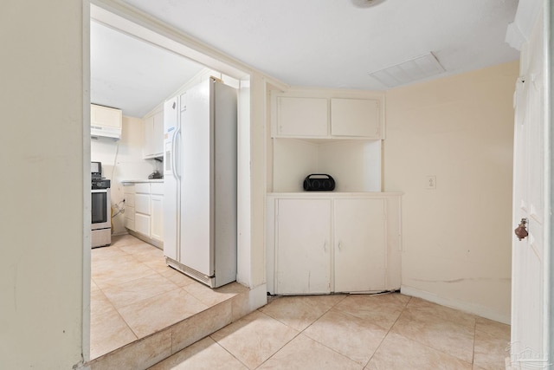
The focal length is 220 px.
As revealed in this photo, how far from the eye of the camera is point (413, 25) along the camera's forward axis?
4.29 ft

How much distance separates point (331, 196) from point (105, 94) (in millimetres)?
3164

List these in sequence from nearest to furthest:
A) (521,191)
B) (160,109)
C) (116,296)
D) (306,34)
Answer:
(521,191) → (306,34) → (116,296) → (160,109)

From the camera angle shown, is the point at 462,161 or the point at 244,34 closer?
the point at 244,34

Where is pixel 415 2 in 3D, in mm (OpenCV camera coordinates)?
(710, -939, 1130)

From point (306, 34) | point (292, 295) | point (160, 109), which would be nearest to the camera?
point (306, 34)

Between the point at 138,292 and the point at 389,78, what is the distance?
2.83m

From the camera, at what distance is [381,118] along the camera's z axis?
2.30 meters

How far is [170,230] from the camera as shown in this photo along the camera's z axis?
2199 mm

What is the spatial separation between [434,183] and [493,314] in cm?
110

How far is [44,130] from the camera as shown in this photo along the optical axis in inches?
35.9

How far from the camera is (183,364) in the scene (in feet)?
4.26

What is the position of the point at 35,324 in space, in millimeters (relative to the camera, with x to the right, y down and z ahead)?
(-976, 564, 890)

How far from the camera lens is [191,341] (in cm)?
147

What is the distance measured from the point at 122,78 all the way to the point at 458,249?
3716 millimetres

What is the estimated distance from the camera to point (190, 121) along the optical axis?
1.97m

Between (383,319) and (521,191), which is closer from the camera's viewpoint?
(521,191)

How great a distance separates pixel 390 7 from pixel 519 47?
2.48ft

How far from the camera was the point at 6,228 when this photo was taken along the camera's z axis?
839 millimetres

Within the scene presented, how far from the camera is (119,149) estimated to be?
12.3 ft

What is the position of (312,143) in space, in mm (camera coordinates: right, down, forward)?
(447, -517, 2732)

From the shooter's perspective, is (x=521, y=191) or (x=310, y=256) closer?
(x=521, y=191)

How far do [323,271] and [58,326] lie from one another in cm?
184
